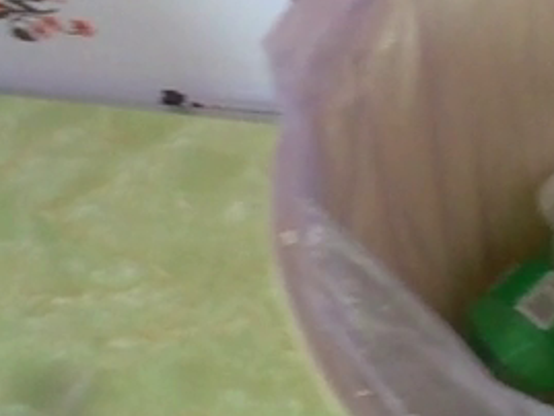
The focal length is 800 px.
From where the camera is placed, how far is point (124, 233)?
0.658 metres

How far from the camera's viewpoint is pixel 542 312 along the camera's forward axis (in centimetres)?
39.8

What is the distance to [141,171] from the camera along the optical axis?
69.0 cm

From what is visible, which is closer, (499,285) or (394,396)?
(394,396)

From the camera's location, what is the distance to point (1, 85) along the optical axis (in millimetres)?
821

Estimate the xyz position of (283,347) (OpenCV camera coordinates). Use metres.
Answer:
(0.005, 0.095, 0.562)

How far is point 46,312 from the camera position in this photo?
0.641m

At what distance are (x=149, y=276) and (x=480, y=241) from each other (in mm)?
281

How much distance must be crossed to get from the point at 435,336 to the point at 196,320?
40.1 centimetres

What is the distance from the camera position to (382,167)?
1.096 ft

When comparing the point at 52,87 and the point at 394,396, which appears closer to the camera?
the point at 394,396

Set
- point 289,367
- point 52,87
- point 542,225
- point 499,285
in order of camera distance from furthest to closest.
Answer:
point 52,87 → point 289,367 → point 542,225 → point 499,285

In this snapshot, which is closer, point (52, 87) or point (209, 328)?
point (209, 328)

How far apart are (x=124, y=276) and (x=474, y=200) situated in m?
0.315

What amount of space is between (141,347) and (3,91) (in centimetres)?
35.6

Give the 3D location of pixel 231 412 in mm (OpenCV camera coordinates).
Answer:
(-29, 135, 549)

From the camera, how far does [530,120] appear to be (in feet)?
1.293

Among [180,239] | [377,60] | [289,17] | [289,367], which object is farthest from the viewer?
[180,239]

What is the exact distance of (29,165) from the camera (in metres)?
0.733

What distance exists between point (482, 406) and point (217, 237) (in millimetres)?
438

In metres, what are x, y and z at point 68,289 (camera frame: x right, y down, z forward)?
(-0.160, 0.062, 0.645)

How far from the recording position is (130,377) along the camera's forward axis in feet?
1.924

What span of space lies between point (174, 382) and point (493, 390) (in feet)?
1.300
